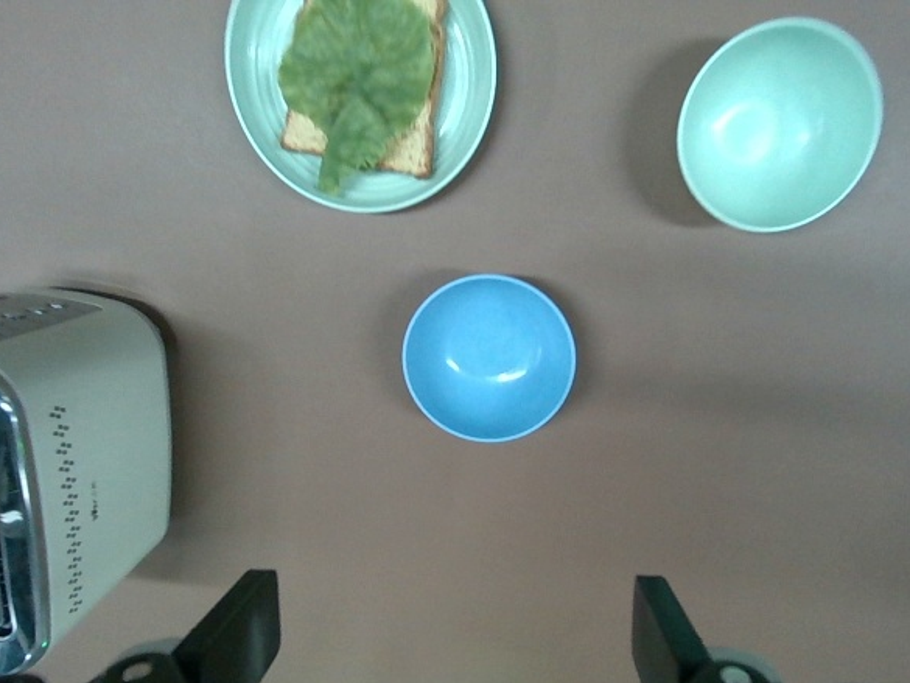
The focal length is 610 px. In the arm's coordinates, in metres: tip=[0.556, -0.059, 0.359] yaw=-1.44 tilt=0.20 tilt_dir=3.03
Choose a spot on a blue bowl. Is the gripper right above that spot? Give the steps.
Blue bowl: at (487, 343)
Spot straight below the gripper: (502, 336)
Gap right in the picture ≈ -0.013 m
Gap up in the picture ≈ -0.006 m
Picture right, in the arm's axes = (cos(yaw), sin(yaw)) = (cos(-1.44), sin(-1.44)) = (0.130, -0.991)
Picture up, in the arm's axes = (-sin(yaw), cos(yaw)) = (0.991, 0.130)
Move = gap right × picture right + gap up × picture up = -0.013 × (0.130, -0.991) + (-0.006) × (0.991, 0.130) = (-0.008, 0.012) m
New position = tip + move = (0.556, -0.059) + (-0.008, 0.012) = (0.548, -0.047) m
Distance to move = √((-0.008)² + 0.012²) = 0.014 m
Lined up (within 0.02 m)? 0.014 < 0.02, so yes
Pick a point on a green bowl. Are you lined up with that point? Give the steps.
Green bowl: at (781, 115)
Spot straight below the gripper: (502, 336)
Gap right in the picture ≈ 0.210 m
Gap up in the picture ≈ 0.166 m
Picture right, in the arm's axes = (cos(yaw), sin(yaw)) = (cos(-1.44), sin(-1.44)) = (0.130, -0.991)
Picture up, in the arm's axes = (-sin(yaw), cos(yaw)) = (0.991, 0.130)
Move = gap right × picture right + gap up × picture up = 0.210 × (0.130, -0.991) + 0.166 × (0.991, 0.130) = (0.192, -0.187) m
New position = tip + move = (0.556, -0.059) + (0.192, -0.187) = (0.748, -0.246) m
Distance to move = √(0.192² + (-0.187)²) = 0.268 m
Lined up (within 0.02 m)? 0.268 ≥ 0.02, so no
